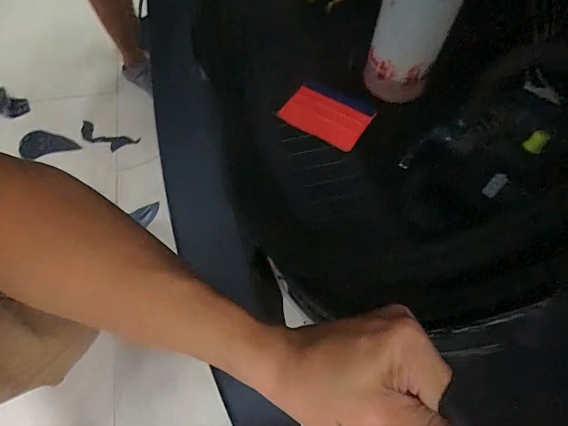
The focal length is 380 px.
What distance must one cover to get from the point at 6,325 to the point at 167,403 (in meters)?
0.642

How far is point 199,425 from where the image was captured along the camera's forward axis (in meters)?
0.971

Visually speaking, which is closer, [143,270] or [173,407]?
[143,270]

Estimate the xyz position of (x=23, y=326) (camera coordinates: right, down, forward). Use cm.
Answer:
(-32.7, 14.3, 48.4)

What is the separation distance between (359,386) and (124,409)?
1.022 m

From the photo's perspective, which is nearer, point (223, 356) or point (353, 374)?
point (353, 374)

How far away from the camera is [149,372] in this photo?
1028 mm

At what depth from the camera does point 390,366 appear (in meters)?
0.180

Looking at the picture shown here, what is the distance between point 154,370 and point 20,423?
31.4cm

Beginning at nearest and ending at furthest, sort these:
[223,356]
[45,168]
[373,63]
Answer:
[223,356], [45,168], [373,63]

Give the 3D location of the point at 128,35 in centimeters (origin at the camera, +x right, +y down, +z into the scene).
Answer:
(-57.0, -65.3, 140.1)

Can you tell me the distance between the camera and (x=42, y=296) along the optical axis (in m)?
0.235

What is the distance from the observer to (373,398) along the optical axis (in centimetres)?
18.0

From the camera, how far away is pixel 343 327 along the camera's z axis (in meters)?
0.200

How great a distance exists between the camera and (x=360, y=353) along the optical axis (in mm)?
185

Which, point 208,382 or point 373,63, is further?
point 208,382

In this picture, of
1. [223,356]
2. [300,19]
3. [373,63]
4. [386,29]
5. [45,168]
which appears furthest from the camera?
[300,19]

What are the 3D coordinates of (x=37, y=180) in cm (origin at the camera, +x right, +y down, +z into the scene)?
(-15.5, -2.1, 24.2)

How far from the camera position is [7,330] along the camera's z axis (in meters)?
0.468

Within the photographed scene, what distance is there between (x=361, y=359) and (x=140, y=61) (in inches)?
60.58

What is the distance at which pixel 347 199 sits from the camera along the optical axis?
487mm

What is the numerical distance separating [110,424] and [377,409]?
40.66 inches

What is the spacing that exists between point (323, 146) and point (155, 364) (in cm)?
86.6
